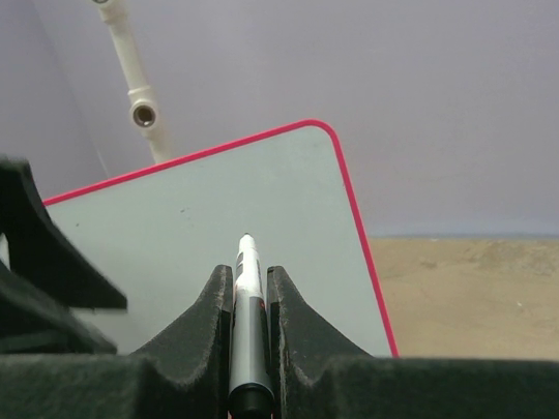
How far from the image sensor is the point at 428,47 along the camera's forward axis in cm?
62.2

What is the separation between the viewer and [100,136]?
3.255 ft

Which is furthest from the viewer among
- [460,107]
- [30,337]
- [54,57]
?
[54,57]

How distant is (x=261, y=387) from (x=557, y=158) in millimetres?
648

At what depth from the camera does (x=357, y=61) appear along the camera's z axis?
2.207 ft

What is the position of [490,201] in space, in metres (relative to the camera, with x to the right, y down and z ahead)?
(0.310, -0.011, 0.677)

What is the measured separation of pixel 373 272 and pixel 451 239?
12.71 inches

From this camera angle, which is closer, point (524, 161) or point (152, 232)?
point (152, 232)

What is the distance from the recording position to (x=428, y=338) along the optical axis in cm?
51.2

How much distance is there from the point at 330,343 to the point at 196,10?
2.499 feet

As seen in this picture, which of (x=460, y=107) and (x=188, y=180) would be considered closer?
(x=188, y=180)

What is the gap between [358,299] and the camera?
1.336 feet

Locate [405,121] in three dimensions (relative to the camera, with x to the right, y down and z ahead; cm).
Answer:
(18.5, -13.0, 68.1)

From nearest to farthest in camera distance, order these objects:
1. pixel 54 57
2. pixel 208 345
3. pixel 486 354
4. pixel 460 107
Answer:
pixel 208 345
pixel 486 354
pixel 460 107
pixel 54 57

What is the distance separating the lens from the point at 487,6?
0.571 meters

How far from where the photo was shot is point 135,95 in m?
0.579

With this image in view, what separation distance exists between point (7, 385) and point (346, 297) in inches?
15.34

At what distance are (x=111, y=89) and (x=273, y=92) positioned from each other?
37.5 centimetres

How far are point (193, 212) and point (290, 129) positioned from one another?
0.374ft

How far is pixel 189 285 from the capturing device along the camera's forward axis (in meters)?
0.407

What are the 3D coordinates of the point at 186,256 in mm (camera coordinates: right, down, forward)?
(-85, 43, 406)

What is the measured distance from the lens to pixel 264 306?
5.19 inches
